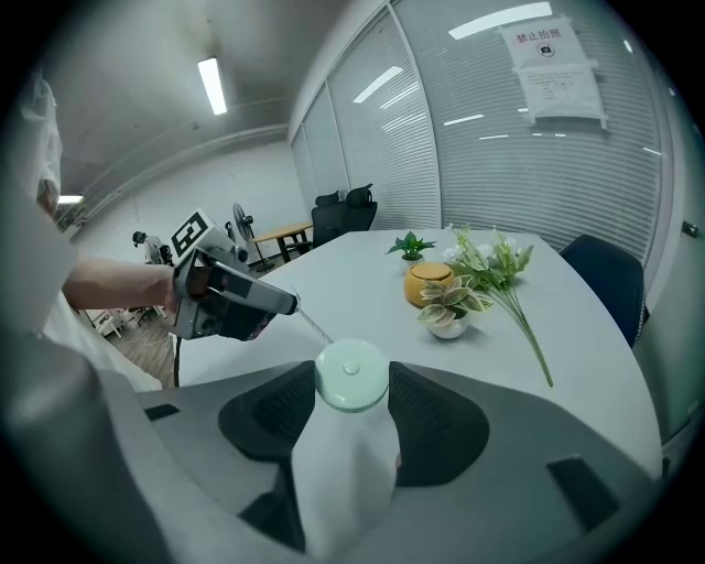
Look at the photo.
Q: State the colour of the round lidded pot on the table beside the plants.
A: The round pot is yellow-orange.
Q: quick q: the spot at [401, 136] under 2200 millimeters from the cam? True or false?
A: true
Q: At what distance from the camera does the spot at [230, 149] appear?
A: 2593 millimeters
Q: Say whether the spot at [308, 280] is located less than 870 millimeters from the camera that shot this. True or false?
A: true
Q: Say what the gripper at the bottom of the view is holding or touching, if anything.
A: A white bottle-like container
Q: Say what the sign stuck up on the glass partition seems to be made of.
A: The sign seems to be made of paper.
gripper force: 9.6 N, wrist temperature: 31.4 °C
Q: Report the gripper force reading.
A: 9.6 N
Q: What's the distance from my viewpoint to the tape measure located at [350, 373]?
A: 99 millimeters
